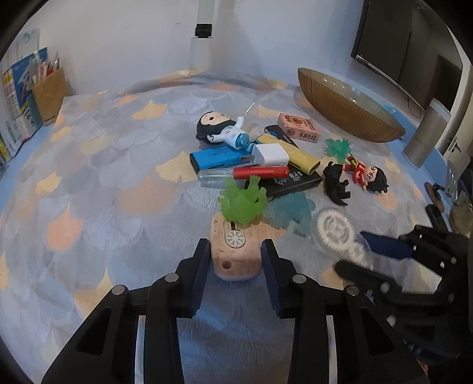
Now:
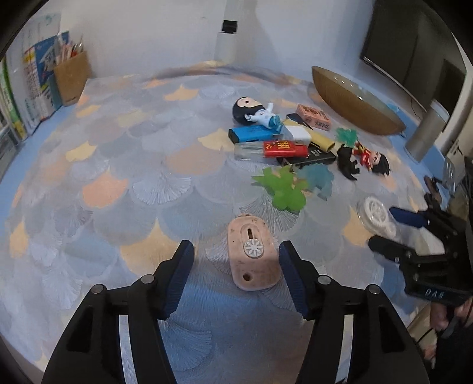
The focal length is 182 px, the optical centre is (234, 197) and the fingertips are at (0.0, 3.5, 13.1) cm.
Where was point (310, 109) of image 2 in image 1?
[294, 119]
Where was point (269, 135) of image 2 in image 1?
[238, 157]
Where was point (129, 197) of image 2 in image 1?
[83, 240]
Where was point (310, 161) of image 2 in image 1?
[286, 188]
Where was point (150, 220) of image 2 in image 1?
[100, 268]
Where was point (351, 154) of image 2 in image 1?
[341, 172]
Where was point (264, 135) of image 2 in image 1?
[231, 158]
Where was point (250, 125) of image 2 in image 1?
[216, 146]
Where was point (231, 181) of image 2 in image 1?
[184, 223]
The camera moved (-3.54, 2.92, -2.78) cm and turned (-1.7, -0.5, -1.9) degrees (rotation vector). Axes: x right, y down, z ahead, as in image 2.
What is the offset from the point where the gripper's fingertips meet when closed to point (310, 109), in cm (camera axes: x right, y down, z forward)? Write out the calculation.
Same point in image 1: (294, 119)
Lens distortion: too large to triangulate
Estimated depth ≈ 25.9 cm
Right of the camera ≈ 12.8 cm
Down from the camera ≈ -14.6 cm
From the fingertips = (right, down, depth) - fingertips = (12.8, -14.6, 25.9) - (0.0, 3.5, 13.1) = (12.8, -18.1, 12.8) cm
Is that point where the fingertips would close? no
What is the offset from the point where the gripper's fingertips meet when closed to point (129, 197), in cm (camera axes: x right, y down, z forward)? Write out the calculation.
Same point in image 1: (83, 240)
Lens distortion: too large to triangulate
Estimated depth ≈ 13.9 cm
Right of the camera ≈ -9.1 cm
Down from the camera ≈ 0.0 cm
From the fingertips = (right, down, depth) - fingertips = (-9.1, 0.0, 13.9) - (0.0, 3.5, 13.1) = (-9.1, -3.5, 0.8) cm
Is that point where the fingertips would close? no
